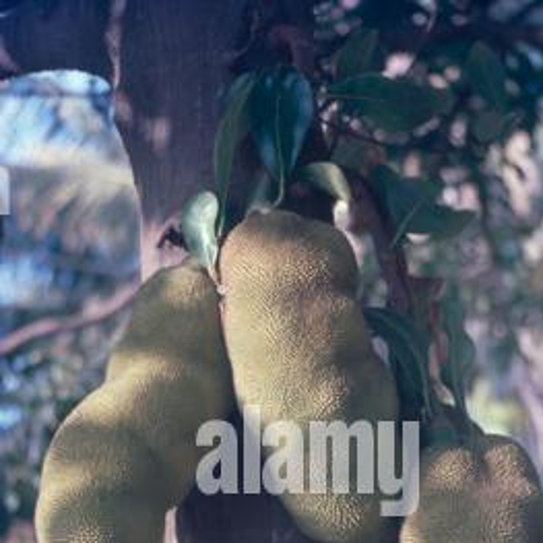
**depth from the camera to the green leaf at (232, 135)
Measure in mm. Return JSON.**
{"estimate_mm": 2493}

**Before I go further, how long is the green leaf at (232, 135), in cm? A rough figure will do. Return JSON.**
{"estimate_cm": 17}

